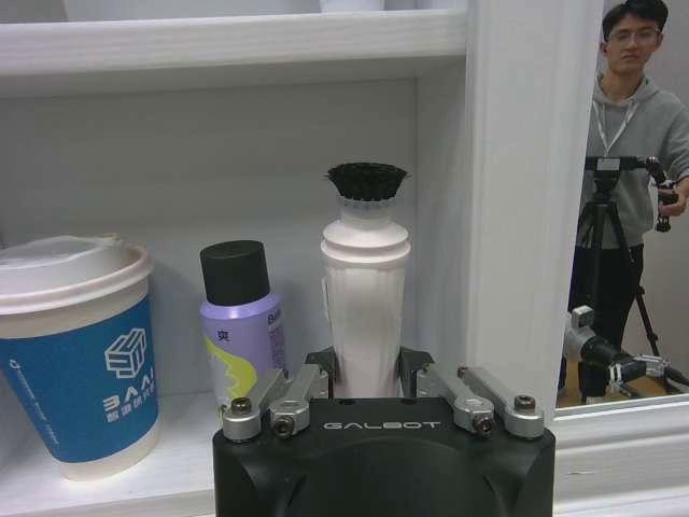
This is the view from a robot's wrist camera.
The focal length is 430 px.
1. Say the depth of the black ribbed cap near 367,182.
Looking through the camera, the black ribbed cap near 367,182 is about 15.3 cm away.
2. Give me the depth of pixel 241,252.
In camera coordinates, pixel 241,252 has a depth of 22.3 cm.
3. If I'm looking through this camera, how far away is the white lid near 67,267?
The range from the camera to the white lid near 67,267 is 19.9 cm.
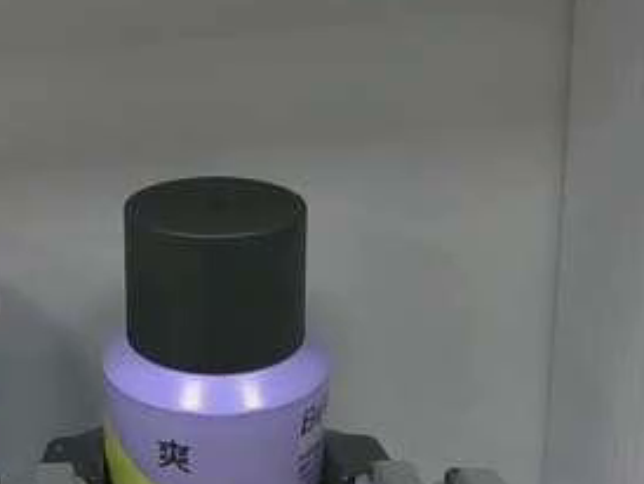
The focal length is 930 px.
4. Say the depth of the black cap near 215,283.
Looking through the camera, the black cap near 215,283 is about 16.0 cm away.
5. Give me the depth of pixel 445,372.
In camera coordinates, pixel 445,372 has a depth of 25.3 cm.
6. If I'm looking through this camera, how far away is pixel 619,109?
The range from the camera to pixel 619,109 is 21.1 cm.
